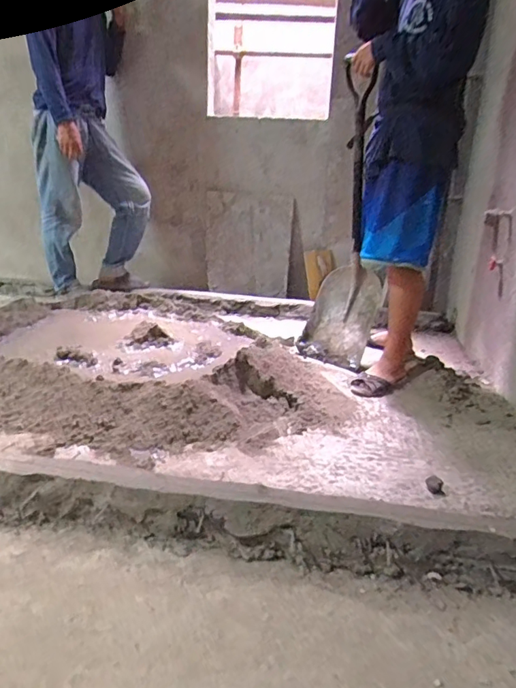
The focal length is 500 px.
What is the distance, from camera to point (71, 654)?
723mm

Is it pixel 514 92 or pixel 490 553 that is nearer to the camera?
pixel 490 553

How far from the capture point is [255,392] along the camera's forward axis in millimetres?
1443

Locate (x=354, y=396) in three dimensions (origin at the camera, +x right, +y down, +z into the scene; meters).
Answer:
(0.299, 0.164, 1.565)

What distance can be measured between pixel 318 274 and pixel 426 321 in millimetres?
572

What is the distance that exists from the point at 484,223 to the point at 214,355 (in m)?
1.053

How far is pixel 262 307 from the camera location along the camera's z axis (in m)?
2.316

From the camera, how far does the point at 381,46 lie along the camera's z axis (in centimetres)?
146.6

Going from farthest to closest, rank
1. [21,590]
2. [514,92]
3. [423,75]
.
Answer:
[514,92], [423,75], [21,590]

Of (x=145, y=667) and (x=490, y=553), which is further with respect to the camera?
(x=490, y=553)

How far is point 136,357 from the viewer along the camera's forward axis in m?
1.546

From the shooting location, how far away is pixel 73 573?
85.9 cm

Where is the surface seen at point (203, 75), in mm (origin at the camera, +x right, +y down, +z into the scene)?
(-242, -1186, 2223)

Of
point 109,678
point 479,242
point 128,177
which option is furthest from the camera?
point 128,177

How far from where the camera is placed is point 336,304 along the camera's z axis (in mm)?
1845

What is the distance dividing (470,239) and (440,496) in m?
1.173

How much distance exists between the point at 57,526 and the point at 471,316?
62.24 inches

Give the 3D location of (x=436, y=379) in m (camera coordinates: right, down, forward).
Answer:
(0.578, 0.116, 1.634)

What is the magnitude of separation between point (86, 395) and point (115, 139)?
1497 millimetres

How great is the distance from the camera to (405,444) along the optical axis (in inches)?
52.04

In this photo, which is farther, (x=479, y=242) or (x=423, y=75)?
(x=479, y=242)

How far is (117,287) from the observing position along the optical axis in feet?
7.686

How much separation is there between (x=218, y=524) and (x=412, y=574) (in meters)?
0.355
